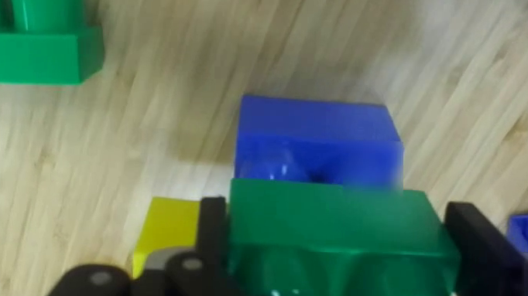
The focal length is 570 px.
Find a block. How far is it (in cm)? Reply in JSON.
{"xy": [34, 48], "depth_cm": 20.4}
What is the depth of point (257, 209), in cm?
17.1
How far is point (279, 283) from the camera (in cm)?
14.5
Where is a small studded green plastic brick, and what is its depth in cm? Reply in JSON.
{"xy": [344, 250], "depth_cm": 15.6}
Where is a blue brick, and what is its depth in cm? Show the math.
Pixel: (327, 142)
Edges: (237, 135), (402, 147)
Span in pixels = √((402 - 237)² + (147 - 135)²) = 165 px
Real span ≈ 6.1 cm
Distance = focal length · real span / span in pixels = 570 · 6.1 / 165 = 21.1 cm
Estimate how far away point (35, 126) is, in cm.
25.6
